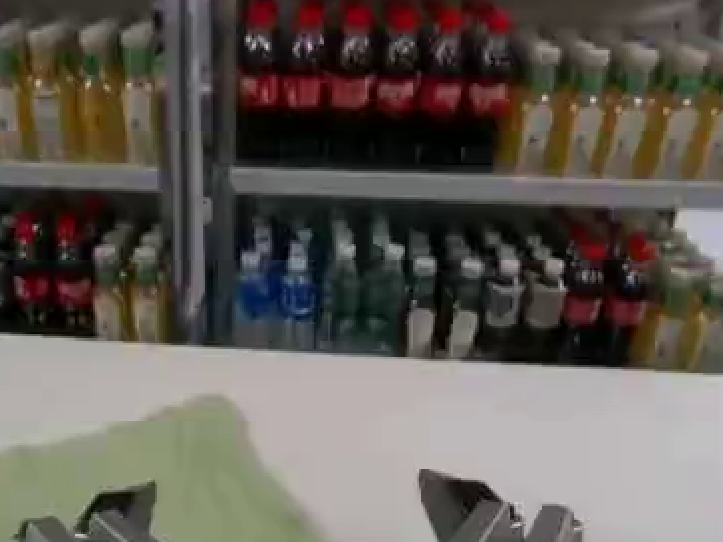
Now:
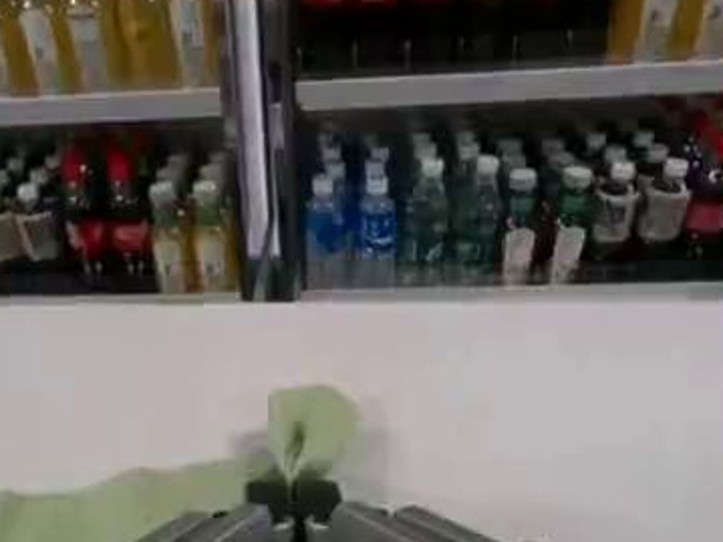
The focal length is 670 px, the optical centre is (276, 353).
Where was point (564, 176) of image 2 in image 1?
[461, 267]
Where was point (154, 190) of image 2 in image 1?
[97, 251]
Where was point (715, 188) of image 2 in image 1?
[587, 286]
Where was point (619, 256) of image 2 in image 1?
[507, 340]
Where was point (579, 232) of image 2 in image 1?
[473, 316]
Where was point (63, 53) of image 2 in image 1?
[25, 126]
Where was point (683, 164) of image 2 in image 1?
[560, 264]
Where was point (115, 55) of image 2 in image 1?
[72, 132]
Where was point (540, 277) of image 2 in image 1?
[440, 352]
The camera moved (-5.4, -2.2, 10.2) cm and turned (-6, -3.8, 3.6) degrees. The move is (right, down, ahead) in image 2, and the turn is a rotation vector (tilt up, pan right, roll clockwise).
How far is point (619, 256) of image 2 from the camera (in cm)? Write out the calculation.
Same point in image 1: (507, 340)
Lens distortion: small
Corrected for the turn = (507, 340) rotated by (6, 3.8, -3.6) degrees = (557, 252)
Parallax in x = 557 - 619 = -62 px
Pixels from centre = 557 - 276 = 281 px
Depth = (focal length · move right - pixels from centre · move ahead) / parallax = (670 · (-5.4) - 281 · 10.2) / (-62) = (-3618 - 2866.2) / (-62) = -6484.2 / (-62) = 104.6 cm
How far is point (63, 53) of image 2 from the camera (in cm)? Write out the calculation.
Same point in image 1: (25, 126)
Lens distortion: small
Corrected for the turn = (25, 126) rotated by (6, 3.8, -3.6) degrees = (49, 67)
Parallax in x = 49 - 63 = -14 px
Pixels from centre = 49 - 276 = -227 px
Depth = (focal length · move right - pixels from centre · move ahead) / parallax = (670 · (-5.4) - (-227) · 10.2) / (-14) = (-3618 - (-2315.4)) / (-14) = -1302.6 / (-14) = 93.0 cm
